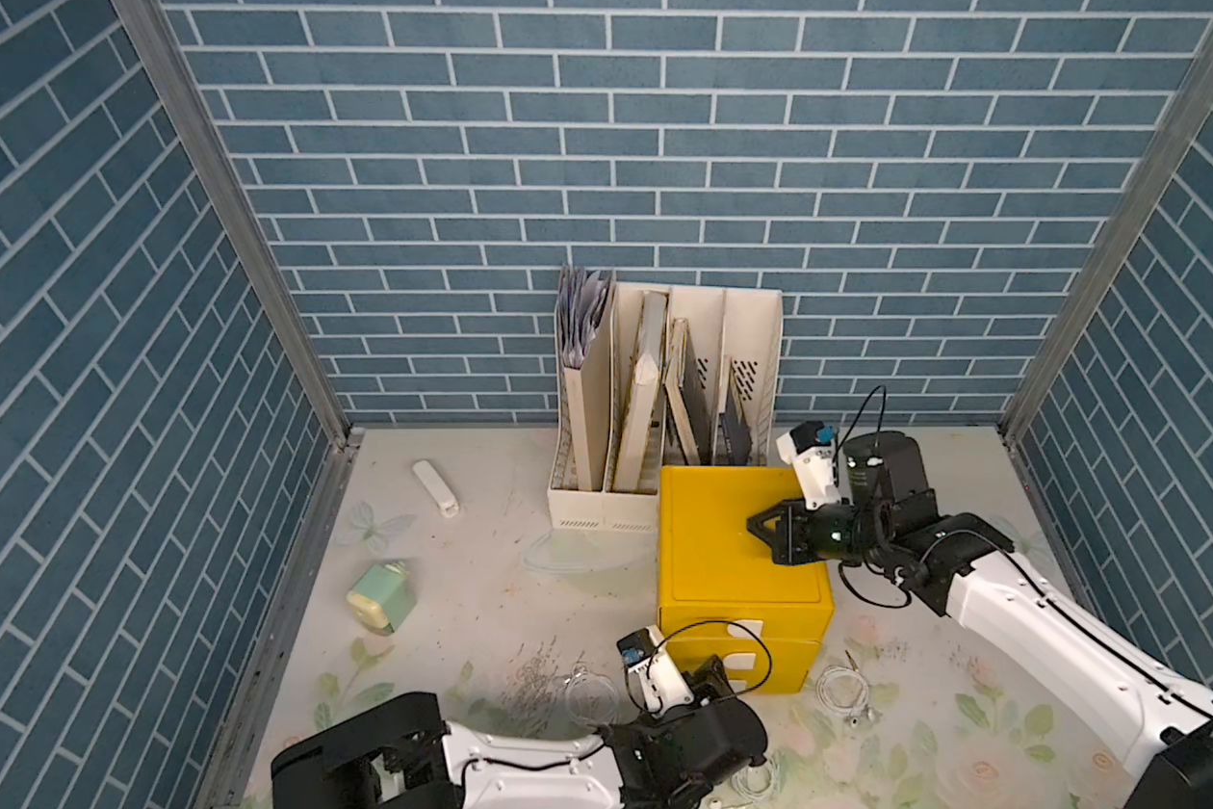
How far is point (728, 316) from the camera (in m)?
1.068
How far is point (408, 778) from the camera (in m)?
0.485
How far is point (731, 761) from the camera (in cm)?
62.6
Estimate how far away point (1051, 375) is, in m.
1.168
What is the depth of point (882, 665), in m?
0.957
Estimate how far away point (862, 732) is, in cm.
89.2
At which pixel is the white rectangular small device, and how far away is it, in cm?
(447, 504), 109.4 cm
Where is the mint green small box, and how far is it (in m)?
(381, 595), 0.937 m
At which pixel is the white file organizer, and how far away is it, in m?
(652, 378), 0.940 m
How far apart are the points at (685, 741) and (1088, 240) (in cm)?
91.0
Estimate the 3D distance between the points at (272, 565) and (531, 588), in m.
0.400
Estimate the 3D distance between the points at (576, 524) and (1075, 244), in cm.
82.8
